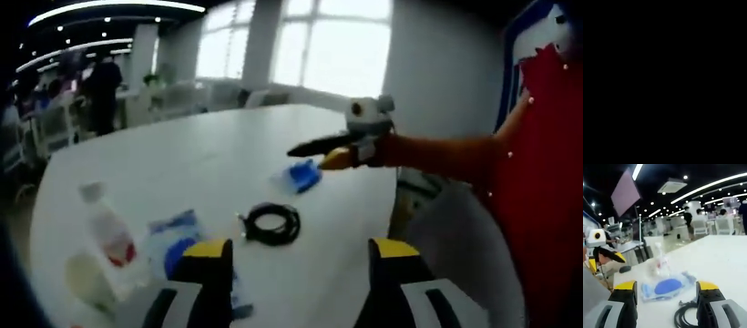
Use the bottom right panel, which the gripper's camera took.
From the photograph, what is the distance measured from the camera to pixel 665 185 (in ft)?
8.945

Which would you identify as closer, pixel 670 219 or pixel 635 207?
pixel 635 207

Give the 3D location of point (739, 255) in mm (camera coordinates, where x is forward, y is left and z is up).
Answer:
(385, -437, -61)

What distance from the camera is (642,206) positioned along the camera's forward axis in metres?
4.718

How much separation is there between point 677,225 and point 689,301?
16.676 ft

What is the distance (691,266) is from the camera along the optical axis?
45.9cm

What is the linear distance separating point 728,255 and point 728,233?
6.878 ft

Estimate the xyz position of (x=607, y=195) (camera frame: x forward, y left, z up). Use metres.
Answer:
(2.408, 2.186, 1.901)

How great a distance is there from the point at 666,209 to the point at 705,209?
2.438 m

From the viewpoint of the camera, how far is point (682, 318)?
180mm

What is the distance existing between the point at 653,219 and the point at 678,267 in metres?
4.780

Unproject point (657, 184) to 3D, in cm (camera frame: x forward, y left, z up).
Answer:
(286.5, 28.5, 242.3)

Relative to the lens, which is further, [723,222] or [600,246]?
[723,222]

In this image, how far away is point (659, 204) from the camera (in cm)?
483.3

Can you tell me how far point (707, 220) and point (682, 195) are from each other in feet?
7.266

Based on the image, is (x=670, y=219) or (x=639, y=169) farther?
(x=670, y=219)

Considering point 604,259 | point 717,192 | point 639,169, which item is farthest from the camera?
point 717,192

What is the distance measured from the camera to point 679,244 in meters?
4.184

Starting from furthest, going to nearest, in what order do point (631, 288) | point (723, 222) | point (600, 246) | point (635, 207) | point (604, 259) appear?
point (723, 222) > point (635, 207) > point (604, 259) > point (600, 246) > point (631, 288)

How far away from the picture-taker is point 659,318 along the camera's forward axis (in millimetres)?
194

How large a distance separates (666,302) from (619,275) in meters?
0.426

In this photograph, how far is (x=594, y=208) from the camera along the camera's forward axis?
285.6 centimetres

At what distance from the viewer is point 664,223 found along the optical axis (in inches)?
198.53
